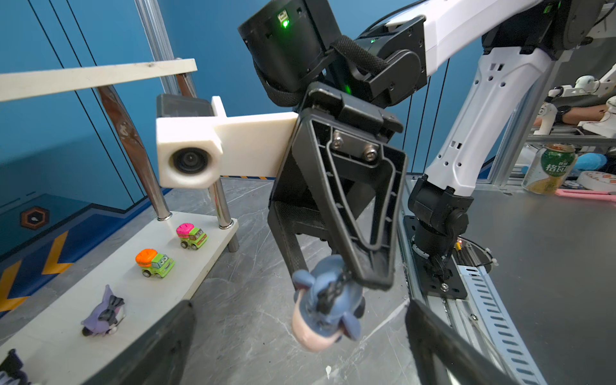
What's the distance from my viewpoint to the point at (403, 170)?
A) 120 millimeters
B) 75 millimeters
A
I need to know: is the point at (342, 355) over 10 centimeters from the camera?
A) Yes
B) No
A
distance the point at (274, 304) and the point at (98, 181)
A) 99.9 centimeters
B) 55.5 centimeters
B
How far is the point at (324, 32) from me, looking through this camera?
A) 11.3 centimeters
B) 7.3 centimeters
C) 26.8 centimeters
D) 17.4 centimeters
D
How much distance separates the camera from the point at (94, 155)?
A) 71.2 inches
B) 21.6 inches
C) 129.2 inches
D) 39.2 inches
B
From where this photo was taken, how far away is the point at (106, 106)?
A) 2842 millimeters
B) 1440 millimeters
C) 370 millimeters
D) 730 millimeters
C
